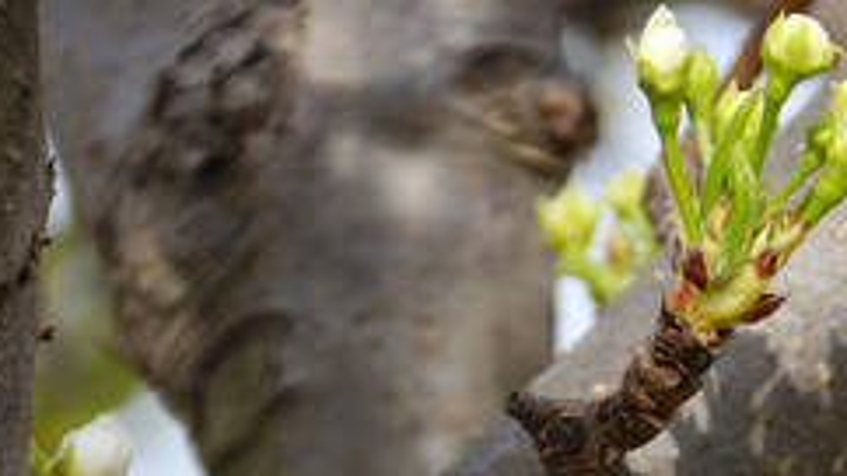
Query: What's the camera depth reading for the flower stem @ (680, 187)?
Result: ~36.7 cm.
Query: How much distance separates the camera from the knot on branch @ (614, 418)?
Result: ~37.4 cm.
Query: From this vantage point, how far off is the surface at (141, 187)?
Result: ~51.9 cm.
